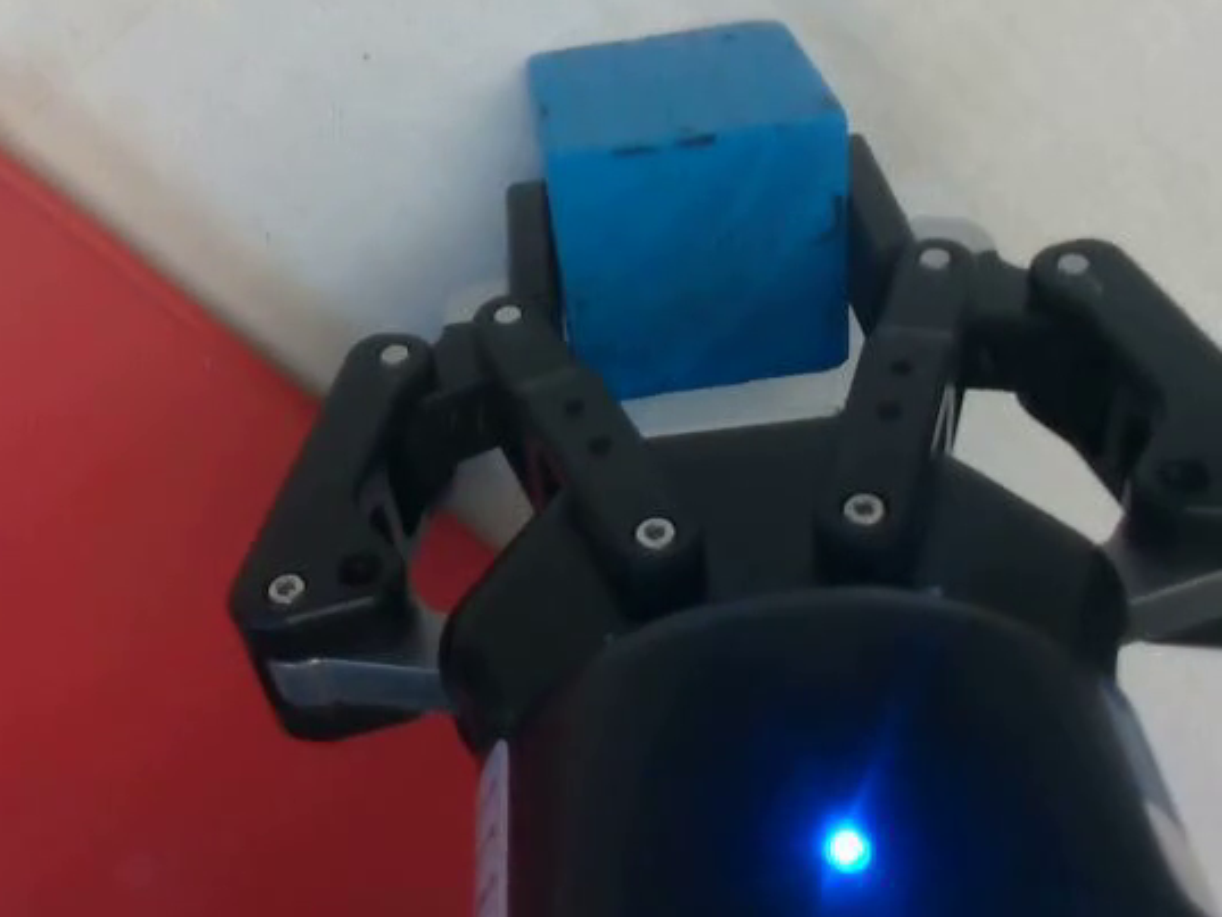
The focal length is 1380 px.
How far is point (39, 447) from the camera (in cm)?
29.4
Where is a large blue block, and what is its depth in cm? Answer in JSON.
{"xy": [692, 144], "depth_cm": 20.8}
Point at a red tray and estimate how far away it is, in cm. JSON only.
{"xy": [26, 456], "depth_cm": 29.5}
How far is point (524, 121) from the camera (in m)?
0.270
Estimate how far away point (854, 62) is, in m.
0.273
